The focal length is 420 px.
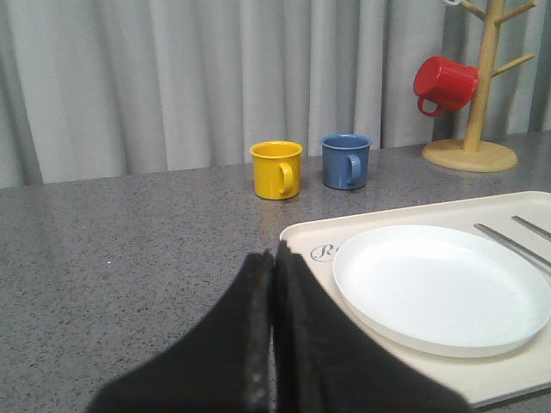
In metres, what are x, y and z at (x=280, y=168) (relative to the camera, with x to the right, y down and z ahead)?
(0.006, -0.027, 0.591)

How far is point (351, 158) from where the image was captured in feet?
2.013

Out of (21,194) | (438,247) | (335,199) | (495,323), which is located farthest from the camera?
(21,194)

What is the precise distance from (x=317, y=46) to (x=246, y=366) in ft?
2.363

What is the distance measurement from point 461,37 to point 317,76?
0.296 m

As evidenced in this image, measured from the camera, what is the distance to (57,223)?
1.857 feet

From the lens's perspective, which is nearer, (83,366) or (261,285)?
(261,285)

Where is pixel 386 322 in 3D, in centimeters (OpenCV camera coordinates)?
(9.4, 11.5, 36.1)

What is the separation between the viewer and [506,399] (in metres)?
0.287

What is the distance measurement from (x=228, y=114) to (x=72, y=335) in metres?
0.476

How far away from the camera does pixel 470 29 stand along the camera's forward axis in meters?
0.787

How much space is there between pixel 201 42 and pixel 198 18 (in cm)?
3.6

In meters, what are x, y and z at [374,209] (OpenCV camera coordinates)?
(0.134, 0.030, 0.578)

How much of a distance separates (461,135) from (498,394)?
0.657 metres

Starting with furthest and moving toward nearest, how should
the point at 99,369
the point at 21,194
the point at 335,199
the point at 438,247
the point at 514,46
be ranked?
the point at 514,46 → the point at 21,194 → the point at 335,199 → the point at 438,247 → the point at 99,369

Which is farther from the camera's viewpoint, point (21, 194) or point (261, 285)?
point (21, 194)

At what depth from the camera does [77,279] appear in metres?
0.441

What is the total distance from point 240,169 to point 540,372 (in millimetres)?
531

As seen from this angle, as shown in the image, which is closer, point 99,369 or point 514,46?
point 99,369

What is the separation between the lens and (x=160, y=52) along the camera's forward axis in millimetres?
669

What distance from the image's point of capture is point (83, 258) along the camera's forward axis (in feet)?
1.573

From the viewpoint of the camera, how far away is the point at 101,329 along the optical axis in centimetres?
36.8

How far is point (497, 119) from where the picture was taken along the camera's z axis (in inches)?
33.96
